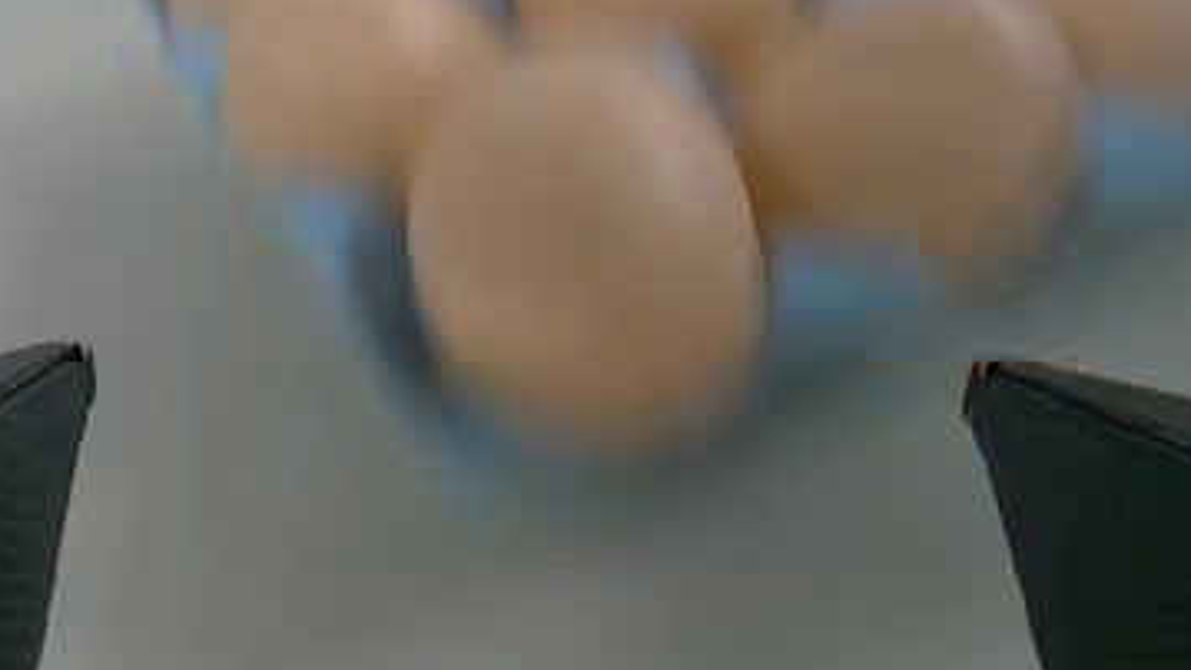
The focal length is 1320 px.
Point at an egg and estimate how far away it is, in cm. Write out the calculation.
Pixel: (585, 233)
Opposite edges: (413, 261), (758, 249)
Apparent span = sqrt((758 - 413)**2 + (261 - 249)**2) = 345 px
True span ~ 3.8 cm
Distance = focal length * true span / apparent span = 1320 * 3.8 / 345 = 14.5 cm
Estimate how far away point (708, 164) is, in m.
0.141
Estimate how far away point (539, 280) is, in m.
0.140
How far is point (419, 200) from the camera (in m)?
0.151
